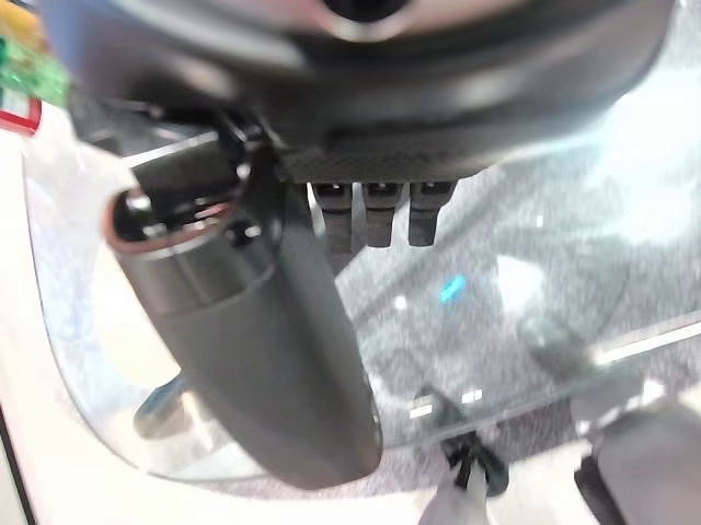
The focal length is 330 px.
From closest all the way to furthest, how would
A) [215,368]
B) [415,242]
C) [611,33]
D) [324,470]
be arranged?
[611,33], [215,368], [324,470], [415,242]

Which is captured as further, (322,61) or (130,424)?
(130,424)

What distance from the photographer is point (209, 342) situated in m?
0.060

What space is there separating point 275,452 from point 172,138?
0.236 ft

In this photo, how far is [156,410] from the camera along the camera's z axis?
406 mm

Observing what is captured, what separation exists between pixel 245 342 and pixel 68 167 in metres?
0.647

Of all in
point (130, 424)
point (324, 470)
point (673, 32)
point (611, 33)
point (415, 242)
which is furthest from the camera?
point (130, 424)

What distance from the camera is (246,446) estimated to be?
79 millimetres

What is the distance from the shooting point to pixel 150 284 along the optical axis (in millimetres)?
55

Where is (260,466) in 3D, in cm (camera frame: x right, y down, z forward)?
(-2.2, 5.0, 8.5)

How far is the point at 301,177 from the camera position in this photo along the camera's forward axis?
6.9cm

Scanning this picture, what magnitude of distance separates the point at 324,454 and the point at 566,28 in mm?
95

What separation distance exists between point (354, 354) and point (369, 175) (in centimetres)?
4.5

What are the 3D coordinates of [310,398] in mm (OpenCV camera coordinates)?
(-8, 28, 74)

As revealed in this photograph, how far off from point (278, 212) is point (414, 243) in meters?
0.097

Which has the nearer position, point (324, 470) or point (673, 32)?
point (324, 470)

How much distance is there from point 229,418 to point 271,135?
2.33 inches

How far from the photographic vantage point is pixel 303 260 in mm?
67

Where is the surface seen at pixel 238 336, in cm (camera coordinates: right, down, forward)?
(-2.0, 1.2, 6.0)

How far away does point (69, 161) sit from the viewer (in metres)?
0.515

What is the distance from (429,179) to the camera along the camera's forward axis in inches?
2.86

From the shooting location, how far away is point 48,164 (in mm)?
555

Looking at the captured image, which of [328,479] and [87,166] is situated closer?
[328,479]
